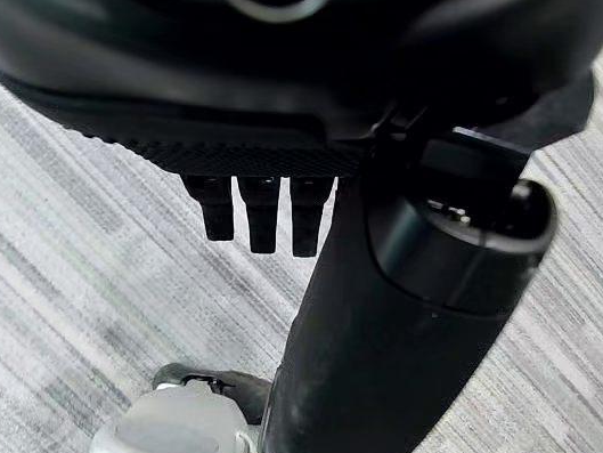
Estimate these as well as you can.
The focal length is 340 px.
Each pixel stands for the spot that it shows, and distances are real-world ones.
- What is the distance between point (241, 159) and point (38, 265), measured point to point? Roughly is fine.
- 51 cm
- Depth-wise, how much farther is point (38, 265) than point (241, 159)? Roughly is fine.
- 37 cm
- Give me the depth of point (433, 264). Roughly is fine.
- 6 cm
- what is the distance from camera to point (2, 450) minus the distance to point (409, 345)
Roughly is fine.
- 34 cm
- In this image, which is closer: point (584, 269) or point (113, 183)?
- point (113, 183)
